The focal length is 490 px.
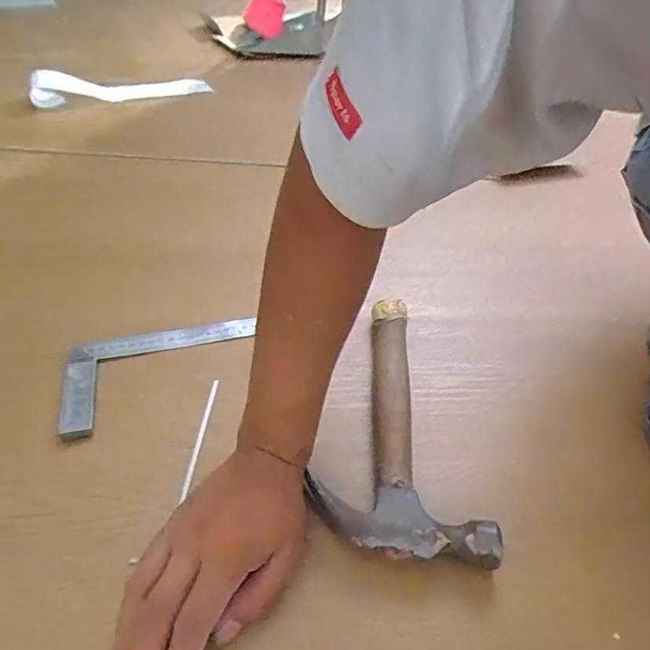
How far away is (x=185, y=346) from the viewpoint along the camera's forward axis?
1.701 feet

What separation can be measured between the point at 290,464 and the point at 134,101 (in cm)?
95.1

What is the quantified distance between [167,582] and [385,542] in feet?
0.48

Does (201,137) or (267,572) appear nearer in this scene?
(267,572)

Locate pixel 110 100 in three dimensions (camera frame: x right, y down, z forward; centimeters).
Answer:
(-44.5, -46.6, 102.2)

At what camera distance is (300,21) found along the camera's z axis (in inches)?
50.71

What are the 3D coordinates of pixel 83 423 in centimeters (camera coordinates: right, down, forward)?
(-21.1, 8.6, 43.3)

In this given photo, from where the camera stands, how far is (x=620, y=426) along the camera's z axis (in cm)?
50.1

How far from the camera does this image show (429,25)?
0.21 metres

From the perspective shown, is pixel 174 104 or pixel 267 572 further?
pixel 174 104

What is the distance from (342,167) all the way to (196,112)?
936mm

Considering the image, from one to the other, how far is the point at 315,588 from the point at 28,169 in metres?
0.80

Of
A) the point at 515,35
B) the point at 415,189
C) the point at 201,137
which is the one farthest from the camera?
the point at 201,137

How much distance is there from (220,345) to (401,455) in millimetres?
230

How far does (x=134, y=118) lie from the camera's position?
39.34 inches

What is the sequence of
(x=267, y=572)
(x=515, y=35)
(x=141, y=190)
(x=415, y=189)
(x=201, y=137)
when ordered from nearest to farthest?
1. (x=515, y=35)
2. (x=415, y=189)
3. (x=267, y=572)
4. (x=141, y=190)
5. (x=201, y=137)

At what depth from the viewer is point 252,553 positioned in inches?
12.75

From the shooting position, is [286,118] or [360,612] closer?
[360,612]

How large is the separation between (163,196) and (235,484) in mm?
593

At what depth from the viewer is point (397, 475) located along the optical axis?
39.0 cm

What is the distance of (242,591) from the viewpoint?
0.32 m

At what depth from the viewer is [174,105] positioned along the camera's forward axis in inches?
40.45

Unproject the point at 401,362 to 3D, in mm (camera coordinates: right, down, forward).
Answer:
(74, 36, 472)
